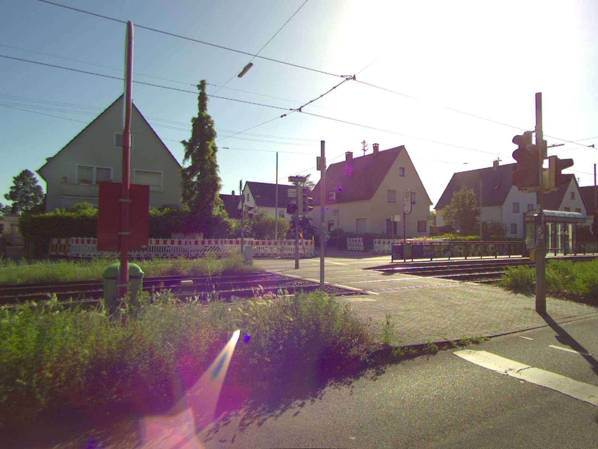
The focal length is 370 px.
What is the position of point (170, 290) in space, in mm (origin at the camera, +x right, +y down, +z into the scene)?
(-3178, 1576, 9205)

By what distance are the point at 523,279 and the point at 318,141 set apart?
23.6 feet

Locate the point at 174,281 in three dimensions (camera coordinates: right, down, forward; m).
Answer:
(-3.67, 1.63, 11.00)

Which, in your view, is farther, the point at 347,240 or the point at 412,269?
the point at 347,240

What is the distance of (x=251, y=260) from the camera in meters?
13.9

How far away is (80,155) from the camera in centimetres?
2596

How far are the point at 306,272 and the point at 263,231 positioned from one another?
51.4 feet

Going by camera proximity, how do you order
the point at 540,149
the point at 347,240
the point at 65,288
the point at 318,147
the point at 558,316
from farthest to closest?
the point at 347,240, the point at 65,288, the point at 540,149, the point at 558,316, the point at 318,147

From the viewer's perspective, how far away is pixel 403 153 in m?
40.9

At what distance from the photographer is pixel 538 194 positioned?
691cm

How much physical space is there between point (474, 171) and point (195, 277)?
183 feet

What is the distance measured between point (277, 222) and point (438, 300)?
19.9 metres

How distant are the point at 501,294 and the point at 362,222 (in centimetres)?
3131

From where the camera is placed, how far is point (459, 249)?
20.8 metres

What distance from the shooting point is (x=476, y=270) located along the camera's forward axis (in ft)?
43.1

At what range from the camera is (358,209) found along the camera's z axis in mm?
39601

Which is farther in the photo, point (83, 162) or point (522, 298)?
point (83, 162)

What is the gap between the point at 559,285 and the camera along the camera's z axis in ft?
29.2

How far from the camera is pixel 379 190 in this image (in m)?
39.0

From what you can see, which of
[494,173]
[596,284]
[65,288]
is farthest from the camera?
[494,173]

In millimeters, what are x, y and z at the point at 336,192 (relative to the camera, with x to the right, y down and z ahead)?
(4459, -3678, 43594)

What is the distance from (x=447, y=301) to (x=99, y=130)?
26.8 metres

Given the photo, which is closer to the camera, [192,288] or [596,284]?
[596,284]
